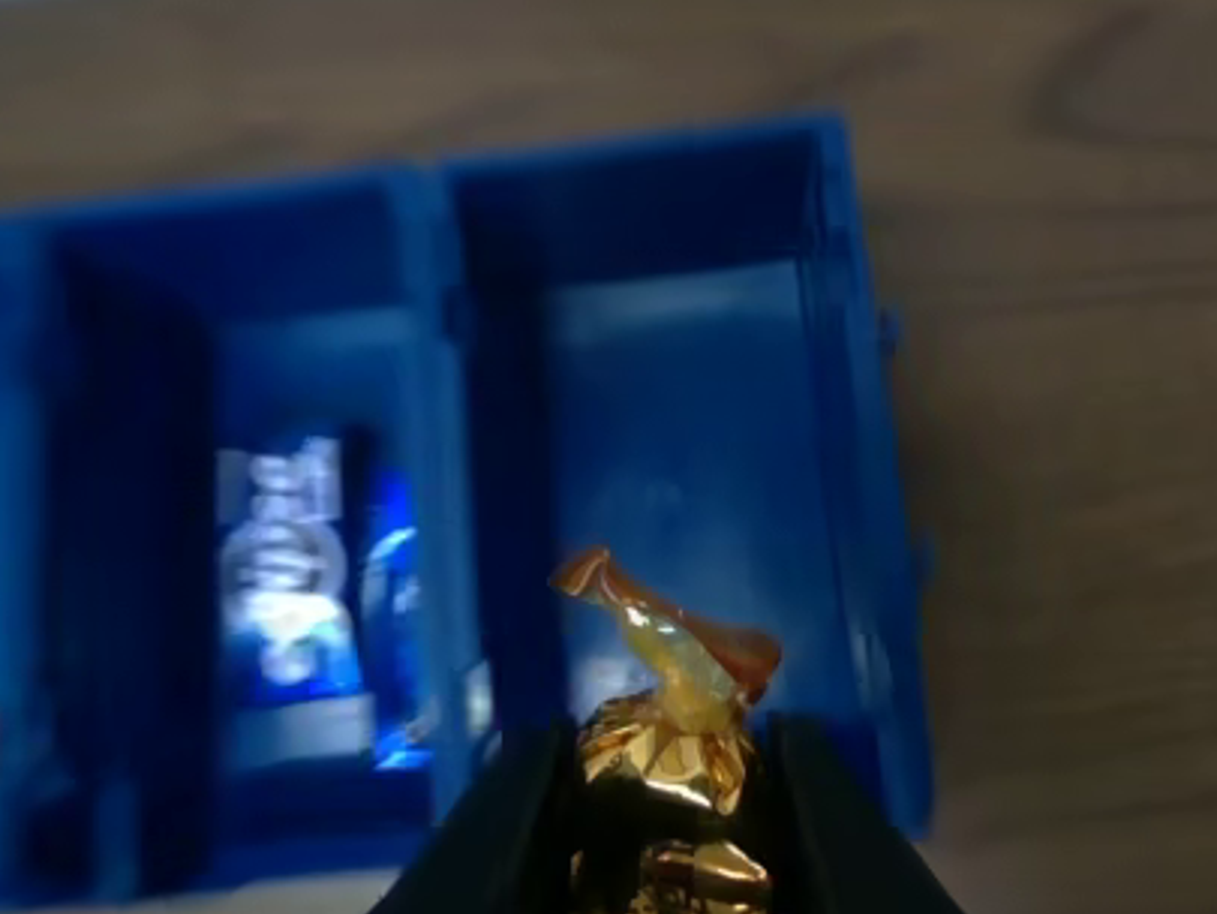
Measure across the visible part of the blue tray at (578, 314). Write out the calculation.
Actual span: about 17.3 cm
Edge pixels: (273, 184), (334, 867)
Span in the image = sqrt((334 - 273)^2 + (867 - 184)^2) = 686 px
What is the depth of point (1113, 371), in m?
0.299
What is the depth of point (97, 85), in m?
0.333
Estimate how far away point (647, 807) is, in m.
0.081
